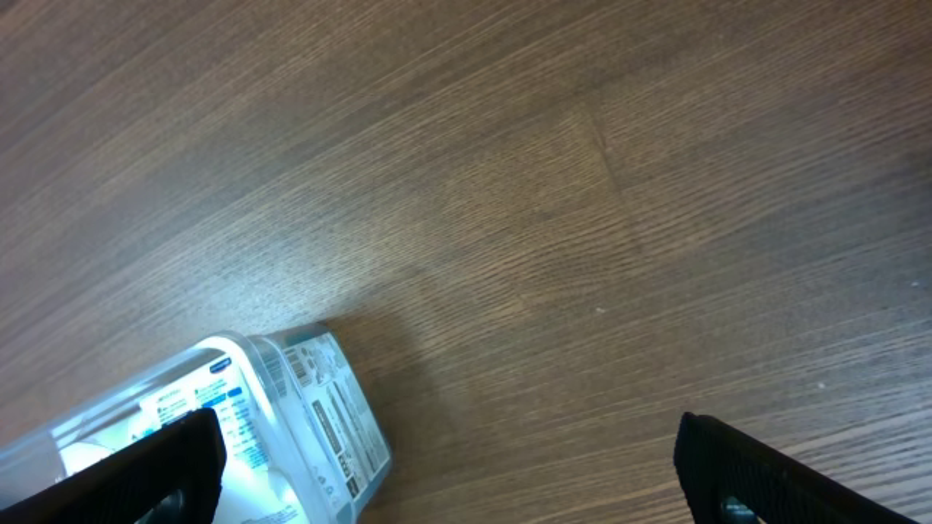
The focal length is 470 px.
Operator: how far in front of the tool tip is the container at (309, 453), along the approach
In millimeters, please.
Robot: ~104 mm
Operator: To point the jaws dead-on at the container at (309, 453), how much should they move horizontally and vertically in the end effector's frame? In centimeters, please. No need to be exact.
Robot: left 8 cm, then down 12 cm
